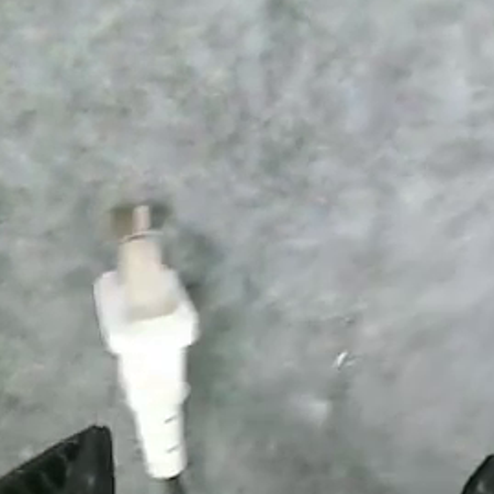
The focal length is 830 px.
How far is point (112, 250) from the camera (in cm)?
15.3
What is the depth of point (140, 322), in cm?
15.0
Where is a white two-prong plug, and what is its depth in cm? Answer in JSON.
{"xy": [147, 314], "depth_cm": 15.0}
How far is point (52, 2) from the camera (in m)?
0.133
